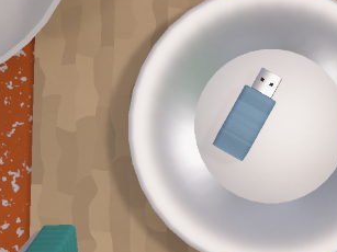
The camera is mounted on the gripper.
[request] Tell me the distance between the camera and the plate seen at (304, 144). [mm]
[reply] About 284 mm.
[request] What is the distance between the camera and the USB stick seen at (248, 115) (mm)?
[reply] About 280 mm.
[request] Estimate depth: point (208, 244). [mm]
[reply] About 285 mm.
